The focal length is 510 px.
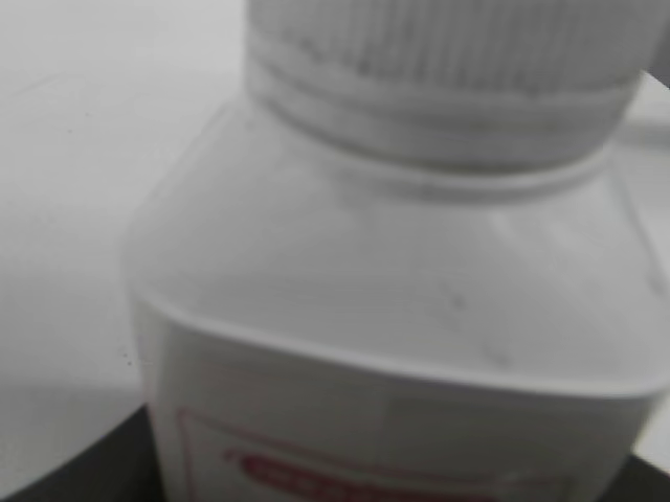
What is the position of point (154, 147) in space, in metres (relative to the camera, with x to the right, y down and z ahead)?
(-0.084, -0.040, 0.241)

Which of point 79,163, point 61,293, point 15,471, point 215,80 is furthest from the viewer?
point 215,80

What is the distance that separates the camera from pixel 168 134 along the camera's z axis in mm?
253

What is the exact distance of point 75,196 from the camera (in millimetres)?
203

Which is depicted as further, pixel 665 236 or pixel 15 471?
pixel 665 236

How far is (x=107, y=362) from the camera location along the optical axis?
141 millimetres

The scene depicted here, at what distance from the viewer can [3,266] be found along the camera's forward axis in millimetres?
169

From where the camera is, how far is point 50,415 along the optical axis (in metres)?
0.127

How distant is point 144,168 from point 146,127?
4.1 cm

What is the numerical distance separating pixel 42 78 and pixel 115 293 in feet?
0.601

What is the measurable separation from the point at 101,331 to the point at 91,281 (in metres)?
0.023

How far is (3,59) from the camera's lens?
0.299 m

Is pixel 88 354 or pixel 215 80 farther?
pixel 215 80

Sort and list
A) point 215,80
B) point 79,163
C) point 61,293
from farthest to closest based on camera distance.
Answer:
point 215,80, point 79,163, point 61,293

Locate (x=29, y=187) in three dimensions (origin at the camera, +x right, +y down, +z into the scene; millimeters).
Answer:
(-120, -18, 205)

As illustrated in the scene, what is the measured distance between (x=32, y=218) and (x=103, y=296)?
2.14 inches

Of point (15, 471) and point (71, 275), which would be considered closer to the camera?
point (15, 471)

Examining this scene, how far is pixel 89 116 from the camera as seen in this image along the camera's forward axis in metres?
0.258

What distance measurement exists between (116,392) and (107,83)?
21.3 cm

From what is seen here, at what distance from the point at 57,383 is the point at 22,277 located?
4.8 centimetres

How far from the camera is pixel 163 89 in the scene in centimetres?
29.3

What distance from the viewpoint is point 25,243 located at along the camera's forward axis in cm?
17.9

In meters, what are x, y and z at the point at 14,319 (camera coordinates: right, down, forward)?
(-0.093, 0.025, 0.151)
